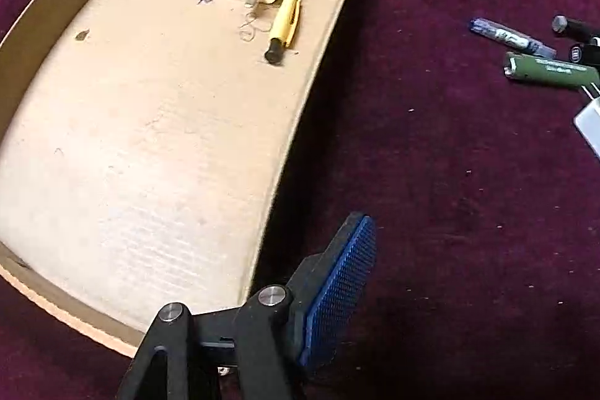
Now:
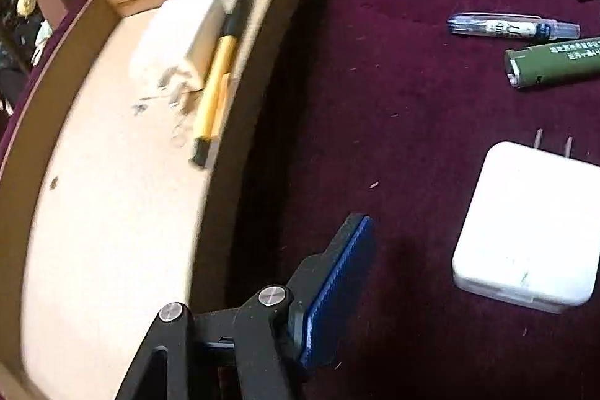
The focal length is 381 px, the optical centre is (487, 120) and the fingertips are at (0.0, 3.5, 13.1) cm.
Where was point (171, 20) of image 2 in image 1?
out of view
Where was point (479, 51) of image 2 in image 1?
[486, 48]
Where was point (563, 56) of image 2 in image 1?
[542, 66]
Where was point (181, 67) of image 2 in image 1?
out of view
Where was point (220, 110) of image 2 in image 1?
[295, 27]
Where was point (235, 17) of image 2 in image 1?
out of view
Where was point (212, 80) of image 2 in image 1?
[287, 0]
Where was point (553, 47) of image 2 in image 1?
[537, 59]
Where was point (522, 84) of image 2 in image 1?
[514, 76]
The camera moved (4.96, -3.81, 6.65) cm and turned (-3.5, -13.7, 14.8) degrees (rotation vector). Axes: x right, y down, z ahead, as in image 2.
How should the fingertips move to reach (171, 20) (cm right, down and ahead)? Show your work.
Same point in image 1: out of view, so can't triangulate
Depth by eye ≈ 15.2 cm
Right of the camera ≈ -17.6 cm
Down from the camera ≈ -5.6 cm
From the fingertips = (right, down, depth) − fingertips = (-17.6, -5.6, 15.2) − (0.0, 3.5, 13.1) = (-17.6, -9.1, 2.1) cm
Would the fingertips close on that exact spot? no
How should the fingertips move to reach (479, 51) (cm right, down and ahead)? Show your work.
Same point in image 1: (486, 48)
Lens distortion: small
Without the rotation = (486, 48) rotated by (3.5, 13.7, -14.8) degrees = (556, 13)
Parallax in x = 556 − 479 = 77 px
Pixels from centre = 556 − 487 = 69 px
Depth = (focal length × move right − pixels from centre × move ahead) / parallax = (381 × 4.96 − 69 × 6.65) / 77 = (1889.76 − 458.85) / 77 = 1430.91 / 77 = 18.6 cm
Right of the camera = (x − centre x) × depth / focal length = (479 − 487) × 18.6 / 381 = -0.4 cm
Down from the camera = (y − centre y) × depth / focal length = (51 − 120) × 18.6 / 381 = -3.4 cm
From the fingertips = (right, down, depth) − fingertips = (-0.4, -3.4, 18.6) − (0.0, 3.5, 13.1) = (-0.4, -6.9, 5.5) cm
Would the fingertips close on that exact spot? no
